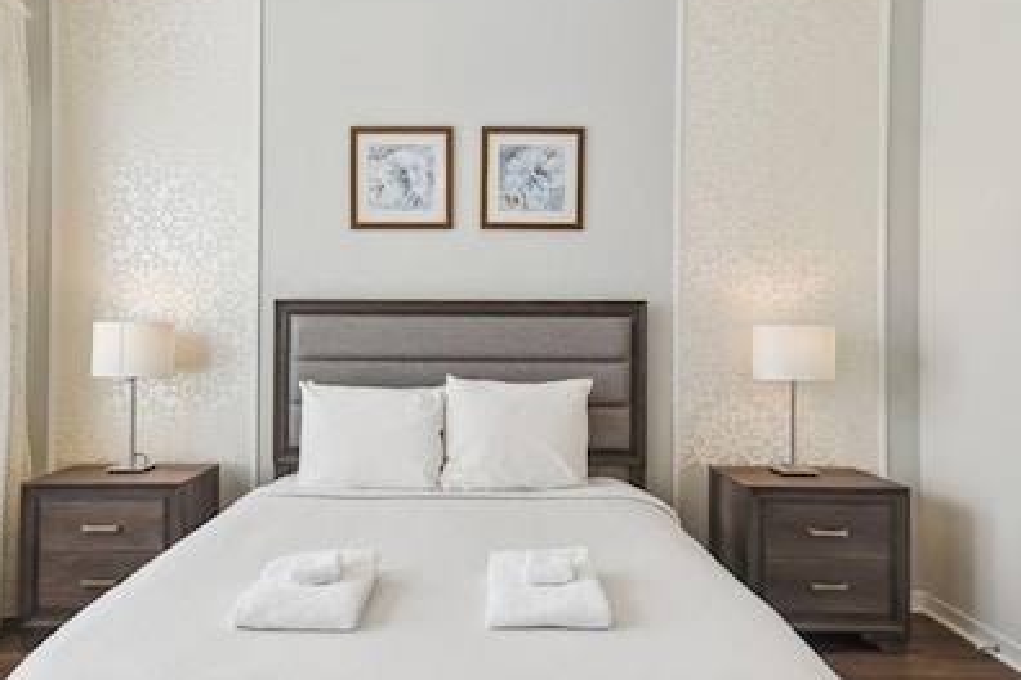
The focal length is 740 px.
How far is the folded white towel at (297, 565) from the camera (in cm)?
170.9
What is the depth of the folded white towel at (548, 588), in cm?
155.6
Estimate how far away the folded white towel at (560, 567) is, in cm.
174.0
